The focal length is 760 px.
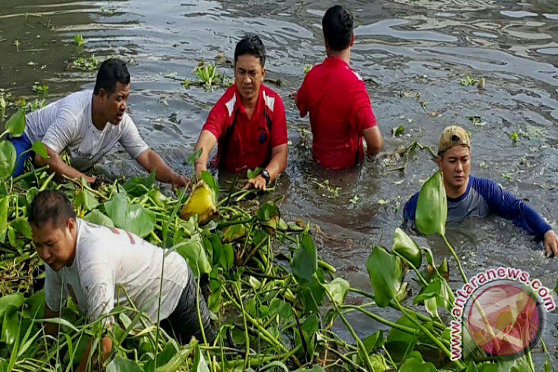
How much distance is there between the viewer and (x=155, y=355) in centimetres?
302

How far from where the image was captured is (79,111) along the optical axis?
17.3 ft

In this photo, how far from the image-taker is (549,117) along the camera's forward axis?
7.15m

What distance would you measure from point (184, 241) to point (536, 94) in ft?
16.6

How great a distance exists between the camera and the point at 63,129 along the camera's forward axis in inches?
205

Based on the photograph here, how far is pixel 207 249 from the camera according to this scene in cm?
419

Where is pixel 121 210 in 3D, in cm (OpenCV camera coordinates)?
(-83, 13, 399)

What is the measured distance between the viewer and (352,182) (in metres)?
6.16

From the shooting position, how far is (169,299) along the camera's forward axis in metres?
3.72

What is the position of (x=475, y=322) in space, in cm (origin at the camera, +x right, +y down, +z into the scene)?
(85, 59, 329)

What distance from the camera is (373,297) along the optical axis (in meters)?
3.53

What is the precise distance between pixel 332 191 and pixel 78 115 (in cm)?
204

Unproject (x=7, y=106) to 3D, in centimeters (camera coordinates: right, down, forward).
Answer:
(-253, -74, 706)

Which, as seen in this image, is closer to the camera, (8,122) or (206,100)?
(8,122)

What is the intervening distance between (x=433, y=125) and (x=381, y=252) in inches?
154

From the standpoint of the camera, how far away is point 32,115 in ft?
17.9

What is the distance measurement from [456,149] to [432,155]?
3.48ft

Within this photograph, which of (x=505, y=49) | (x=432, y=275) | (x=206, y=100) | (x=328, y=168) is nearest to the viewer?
(x=432, y=275)

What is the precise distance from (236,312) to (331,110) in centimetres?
231

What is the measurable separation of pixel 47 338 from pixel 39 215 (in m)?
0.80

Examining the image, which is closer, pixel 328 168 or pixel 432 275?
pixel 432 275

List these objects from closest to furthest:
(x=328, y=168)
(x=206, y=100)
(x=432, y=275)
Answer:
(x=432, y=275) < (x=328, y=168) < (x=206, y=100)

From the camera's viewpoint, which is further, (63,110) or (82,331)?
(63,110)
